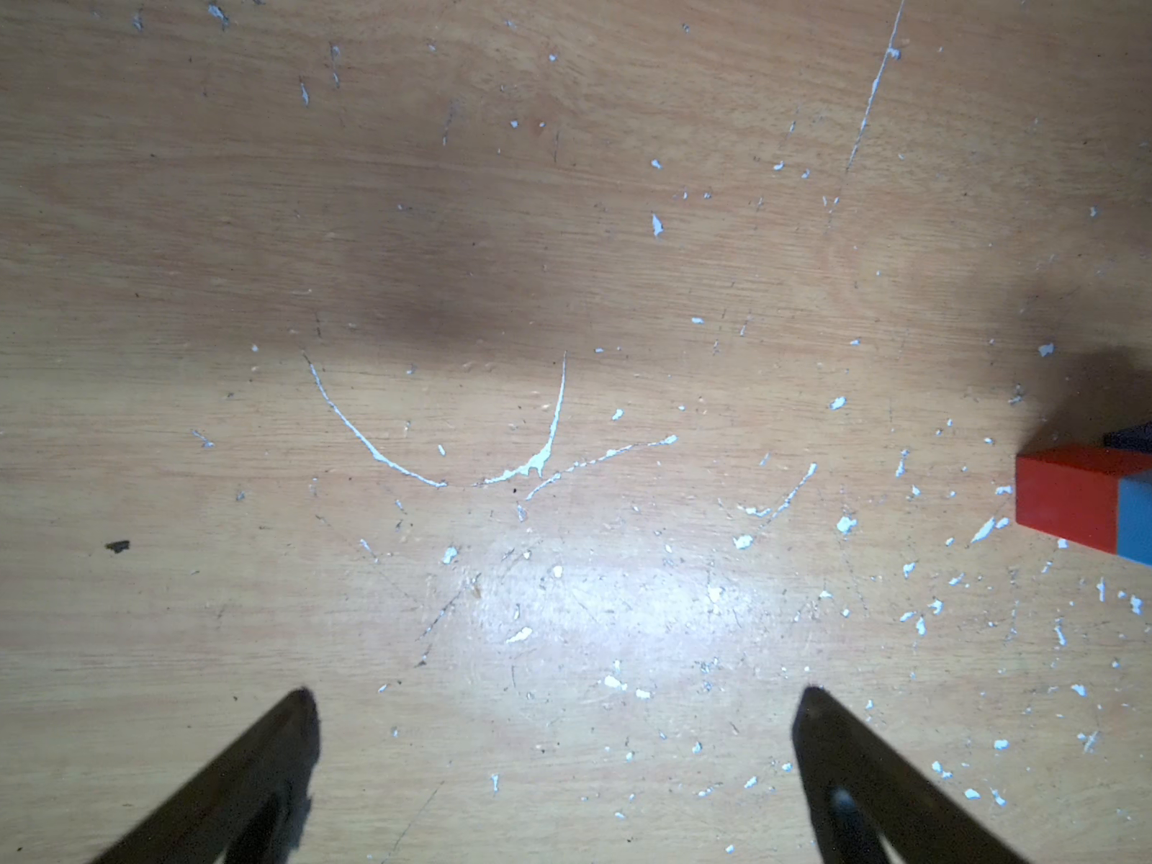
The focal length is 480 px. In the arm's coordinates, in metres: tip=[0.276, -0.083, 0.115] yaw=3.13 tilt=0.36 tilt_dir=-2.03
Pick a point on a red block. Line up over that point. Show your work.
Red block: pixel (1064, 478)
Spot straight below the gripper: (496, 522)
Error right in the picture ~ 0.252 m
Error up in the picture ~ 0.013 m
Picture right, in the arm's axes = (cos(yaw), sin(yaw)) = (cos(3.13), sin(3.13)) = (-1.000, 0.012)
Picture up, in the arm's axes = (-sin(yaw), cos(yaw)) = (-0.012, -1.000)
Move = error right * picture right + error up * picture up = 0.252 * (-1.000, 0.012) + 0.013 * (-0.012, -1.000) = (-0.252, -0.010) m
Target = tip + move = (0.276, -0.083) + (-0.252, -0.010) = (0.024, -0.093) m
Distance to move = sqrt((-0.252)**2 + (-0.010)**2) = 0.252 m
Lined up before moving (within 0.02 m)? 0.252 >= 0.02, so no
